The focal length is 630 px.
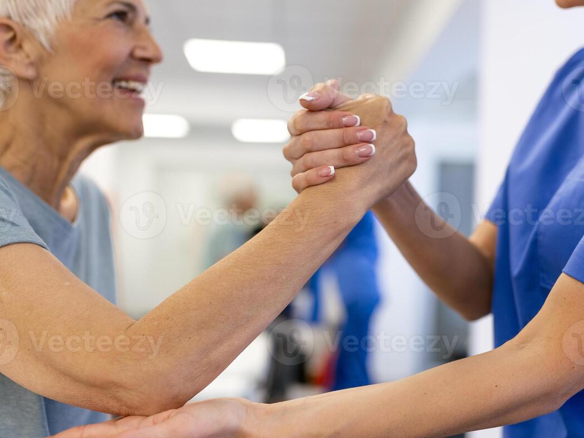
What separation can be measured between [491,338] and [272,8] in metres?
2.77

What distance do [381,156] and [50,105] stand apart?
0.65m

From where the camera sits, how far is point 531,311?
103cm

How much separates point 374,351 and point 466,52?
10.5 ft

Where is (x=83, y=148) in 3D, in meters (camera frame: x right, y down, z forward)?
(-0.41, -0.14, 1.27)

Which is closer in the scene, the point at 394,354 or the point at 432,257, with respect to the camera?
the point at 432,257

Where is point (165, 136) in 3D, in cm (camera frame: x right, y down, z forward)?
(-182, -119, 919)

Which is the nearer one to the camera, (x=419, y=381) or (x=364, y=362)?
(x=419, y=381)

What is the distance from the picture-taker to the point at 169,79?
677 centimetres

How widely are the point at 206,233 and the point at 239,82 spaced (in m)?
2.57

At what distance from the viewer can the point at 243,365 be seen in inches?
146

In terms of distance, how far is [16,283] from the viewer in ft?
2.68

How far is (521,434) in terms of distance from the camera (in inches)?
41.5

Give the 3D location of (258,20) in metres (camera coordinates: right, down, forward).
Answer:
(-0.24, -1.44, 4.59)

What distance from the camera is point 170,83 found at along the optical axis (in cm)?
702

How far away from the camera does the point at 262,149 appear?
9.46 meters

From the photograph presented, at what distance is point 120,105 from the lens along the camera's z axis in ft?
4.18

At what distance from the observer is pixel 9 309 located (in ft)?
2.65

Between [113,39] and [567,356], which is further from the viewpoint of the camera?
[113,39]

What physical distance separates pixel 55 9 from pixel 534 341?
3.35ft

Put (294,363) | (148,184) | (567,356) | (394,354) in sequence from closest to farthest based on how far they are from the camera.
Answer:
(567,356)
(294,363)
(394,354)
(148,184)

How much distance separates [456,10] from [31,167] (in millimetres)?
2630

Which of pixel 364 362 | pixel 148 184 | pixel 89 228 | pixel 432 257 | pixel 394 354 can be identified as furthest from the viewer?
pixel 148 184
